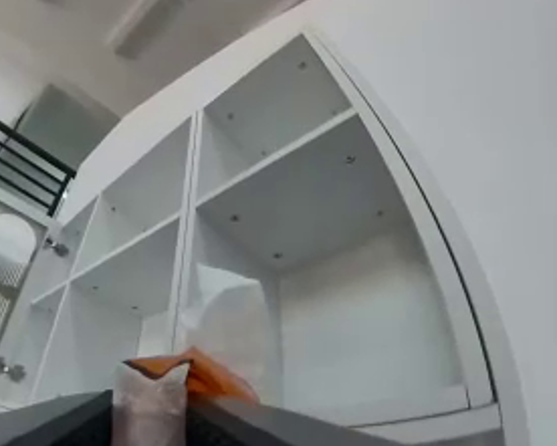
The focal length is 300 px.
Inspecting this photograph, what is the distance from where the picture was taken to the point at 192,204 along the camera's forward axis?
1.507 feet

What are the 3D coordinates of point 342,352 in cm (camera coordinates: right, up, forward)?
(10.7, -19.5, 47.5)

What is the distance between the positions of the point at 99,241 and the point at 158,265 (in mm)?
298

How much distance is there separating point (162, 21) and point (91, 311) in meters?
4.378

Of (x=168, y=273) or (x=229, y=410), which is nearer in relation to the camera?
(x=229, y=410)

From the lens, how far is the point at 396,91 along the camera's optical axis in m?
0.708

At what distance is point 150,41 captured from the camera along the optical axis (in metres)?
3.760

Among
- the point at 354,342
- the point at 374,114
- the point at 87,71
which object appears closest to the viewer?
the point at 374,114

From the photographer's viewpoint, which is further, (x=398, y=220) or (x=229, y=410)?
(x=398, y=220)

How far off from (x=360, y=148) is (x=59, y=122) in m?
4.281

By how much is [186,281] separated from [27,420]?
318 mm

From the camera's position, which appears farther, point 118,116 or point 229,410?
point 118,116

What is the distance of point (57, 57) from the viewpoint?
9.755 ft

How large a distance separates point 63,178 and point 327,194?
314.9 cm

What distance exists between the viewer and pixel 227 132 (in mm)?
691

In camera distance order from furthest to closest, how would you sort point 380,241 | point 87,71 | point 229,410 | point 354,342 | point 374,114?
1. point 87,71
2. point 380,241
3. point 354,342
4. point 374,114
5. point 229,410

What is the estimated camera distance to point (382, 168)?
0.430 meters

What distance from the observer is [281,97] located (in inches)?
25.65

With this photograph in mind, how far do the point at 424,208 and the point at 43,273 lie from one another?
1.009m

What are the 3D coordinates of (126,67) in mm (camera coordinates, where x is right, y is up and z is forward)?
(-2090, 2420, 3929)

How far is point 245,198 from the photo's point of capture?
447 millimetres

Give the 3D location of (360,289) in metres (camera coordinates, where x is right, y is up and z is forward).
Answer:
(0.135, -0.105, 0.518)

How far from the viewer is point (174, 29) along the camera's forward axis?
12.248ft
